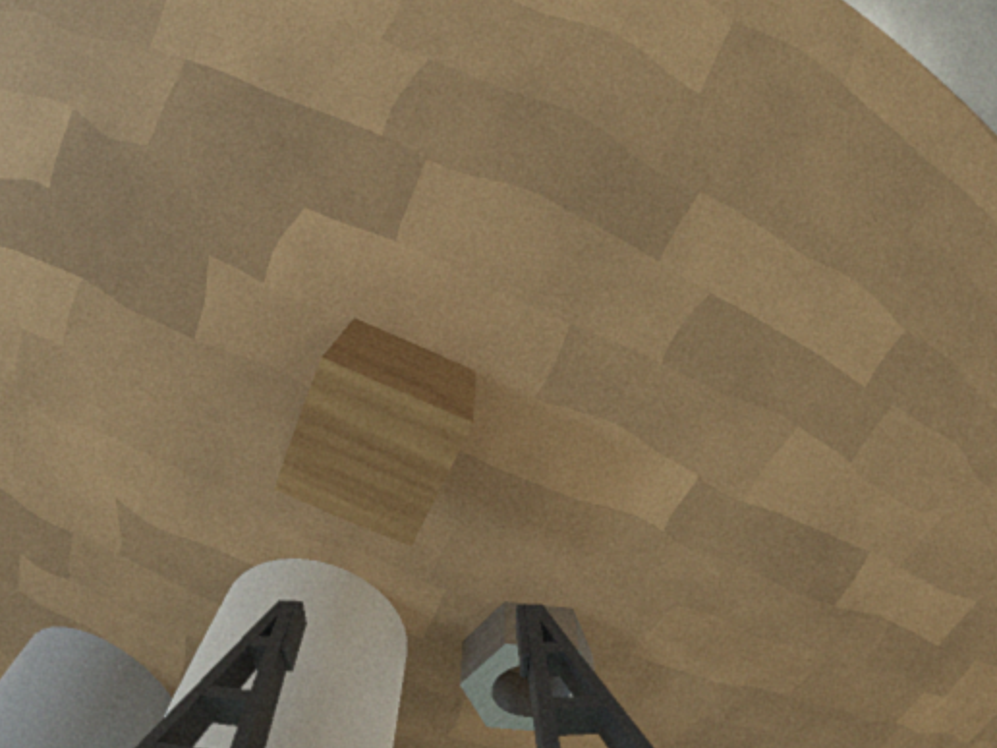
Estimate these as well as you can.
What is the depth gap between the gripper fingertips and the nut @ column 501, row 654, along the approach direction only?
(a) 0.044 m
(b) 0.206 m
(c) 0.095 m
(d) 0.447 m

(a)

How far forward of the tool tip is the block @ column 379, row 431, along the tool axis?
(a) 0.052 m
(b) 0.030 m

(b)

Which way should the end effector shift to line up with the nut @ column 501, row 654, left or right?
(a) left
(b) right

(b)

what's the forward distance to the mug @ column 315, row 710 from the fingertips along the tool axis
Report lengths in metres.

0.009 m.

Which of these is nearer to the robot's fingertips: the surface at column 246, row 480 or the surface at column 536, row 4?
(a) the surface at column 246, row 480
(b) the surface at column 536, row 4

(a)

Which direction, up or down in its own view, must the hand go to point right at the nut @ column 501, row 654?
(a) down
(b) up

(a)

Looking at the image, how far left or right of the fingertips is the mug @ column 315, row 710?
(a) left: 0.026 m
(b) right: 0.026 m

(a)

